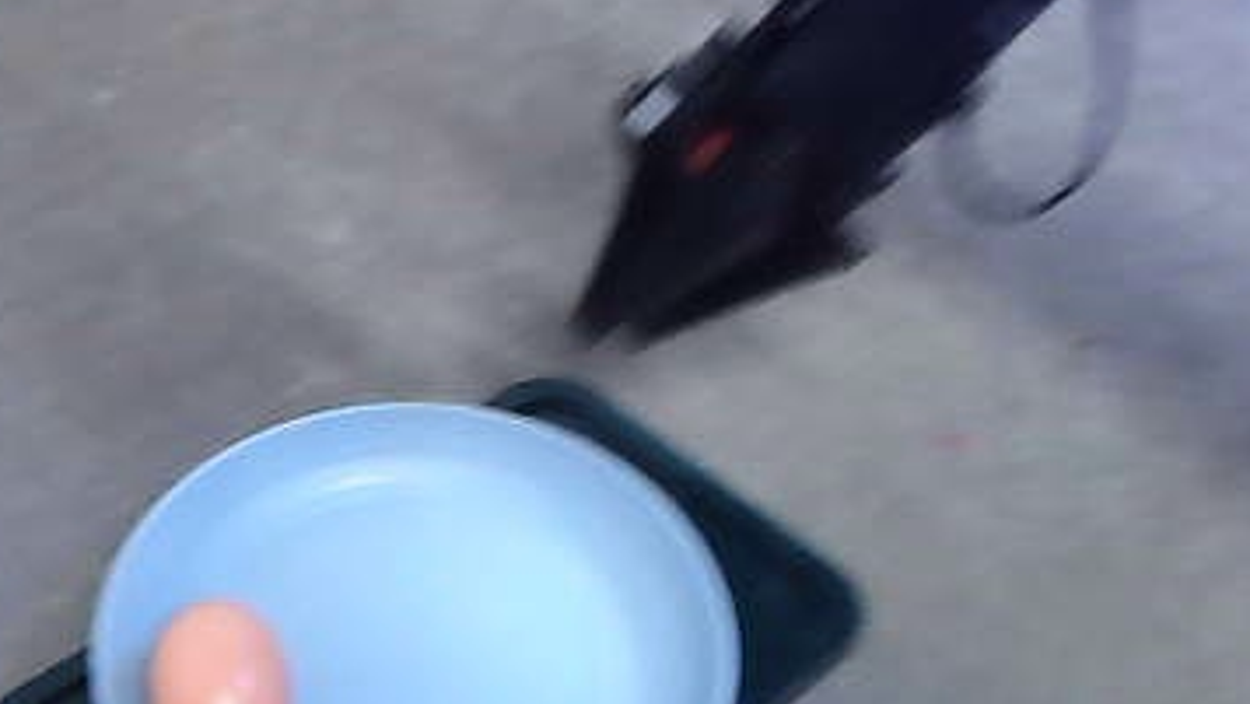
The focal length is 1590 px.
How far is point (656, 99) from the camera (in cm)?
51.7
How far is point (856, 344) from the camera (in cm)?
66.3
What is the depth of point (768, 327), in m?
0.669
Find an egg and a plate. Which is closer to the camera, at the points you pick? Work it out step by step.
Egg: pixel (222, 702), depth: about 47.8 cm
Plate: pixel (502, 614), depth: about 55.3 cm
Comparison: 47.8 < 55.3
Closer: egg
